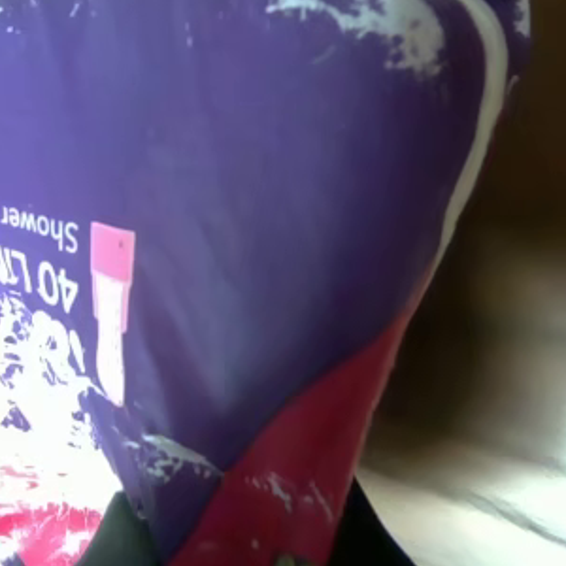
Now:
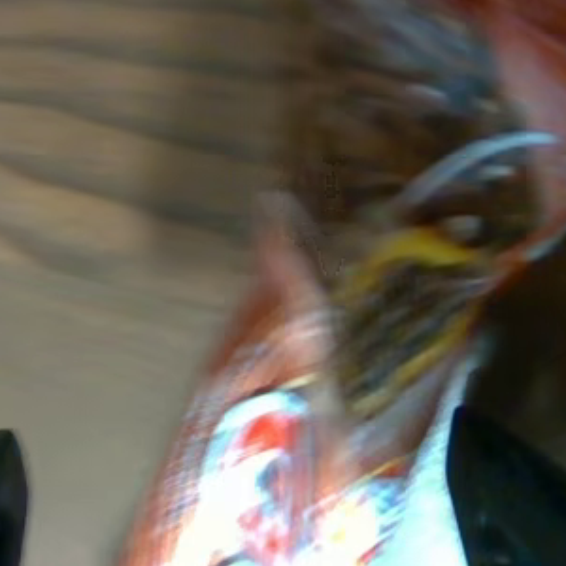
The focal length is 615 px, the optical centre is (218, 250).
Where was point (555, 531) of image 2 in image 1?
on the gripper
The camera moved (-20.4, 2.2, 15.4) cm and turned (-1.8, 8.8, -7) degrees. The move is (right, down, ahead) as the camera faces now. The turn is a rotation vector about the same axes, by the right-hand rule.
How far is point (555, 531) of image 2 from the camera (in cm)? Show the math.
Same point in image 1: it moves with the camera, so can't triangulate
Depth by eye ~ 6.3 cm
